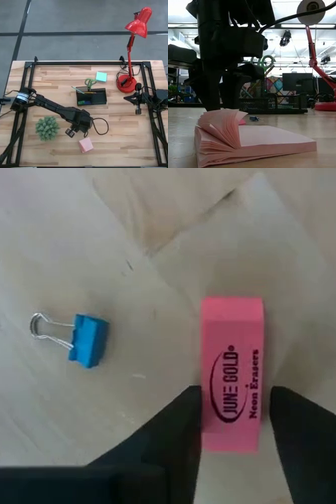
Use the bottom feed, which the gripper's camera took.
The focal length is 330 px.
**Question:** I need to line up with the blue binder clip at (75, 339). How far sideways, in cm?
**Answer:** left by 5.4 cm

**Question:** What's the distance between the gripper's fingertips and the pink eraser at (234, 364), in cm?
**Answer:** 1.3 cm

